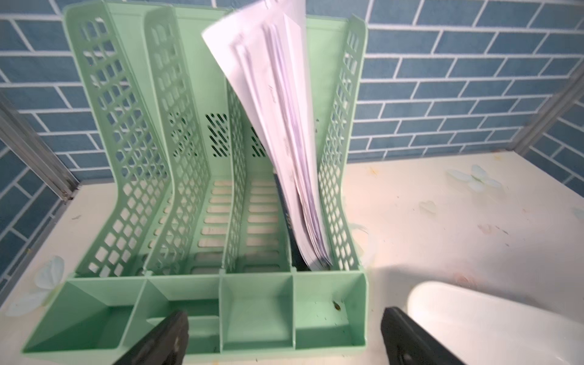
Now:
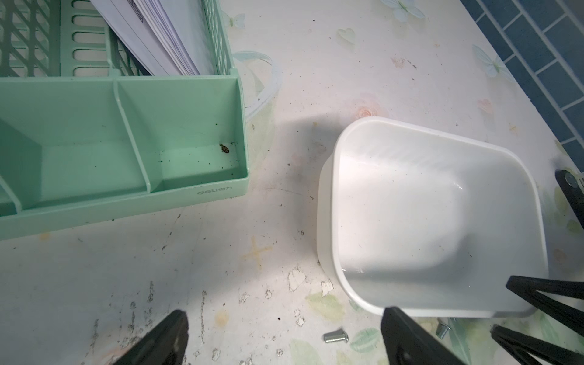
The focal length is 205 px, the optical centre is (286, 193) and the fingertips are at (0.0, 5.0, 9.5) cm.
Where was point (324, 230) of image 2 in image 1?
out of view
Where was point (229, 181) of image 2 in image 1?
[351, 347]
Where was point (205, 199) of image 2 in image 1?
[324, 355]
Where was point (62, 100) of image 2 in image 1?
[262, 282]
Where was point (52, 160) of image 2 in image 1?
[236, 310]
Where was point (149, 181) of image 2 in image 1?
[295, 339]
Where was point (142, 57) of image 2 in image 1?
[302, 252]
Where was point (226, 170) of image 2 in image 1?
[338, 327]
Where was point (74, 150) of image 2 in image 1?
[247, 303]
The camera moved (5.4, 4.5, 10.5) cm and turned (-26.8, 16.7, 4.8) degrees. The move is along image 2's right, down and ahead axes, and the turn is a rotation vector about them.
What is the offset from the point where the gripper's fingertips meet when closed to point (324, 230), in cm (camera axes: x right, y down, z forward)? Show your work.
In image 1: out of view, so can't triangulate
Depth ≈ 19.7 cm
Right of the camera ≈ 3.6 cm
Down from the camera ≈ 3.4 cm
From the fingertips = (right, down, depth) − fingertips = (3.6, 3.4, 19.7) − (0.0, 5.0, 9.5) = (3.6, -1.6, 10.2) cm
Is that point where the fingertips would close? no
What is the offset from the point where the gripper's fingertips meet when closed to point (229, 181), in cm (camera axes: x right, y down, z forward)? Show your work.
In image 1: (351, 347)
Lens distortion: small
With the camera's turn undone = (351, 347) rotated by (26.8, -16.7, -4.8) degrees = (289, 224)
Disparity in x = 289 − 229 = 60 px
Pixels from centre = 289 − 286 = 3 px
Depth = (focal length × move right − pixels from centre × move ahead) / disparity = (205 × 5.4 − 3 × 10.5) / 60 = (1107 − 31.5) / 60 = 1075.5 / 60 = 17.9 cm
Right of the camera = (x − centre x) × depth / focal length = (229 − 286) × 17.9 / 205 = -5.0 cm
Down from the camera = (y − centre y) × depth / focal length = (181 − 193) × 17.9 / 205 = -1.0 cm
From the fingertips = (right, down, depth) − fingertips = (-5.0, -1.0, 17.9) − (0.0, 5.0, 9.5) = (-5.0, -6.0, 8.4) cm
Is that point where the fingertips would close? no
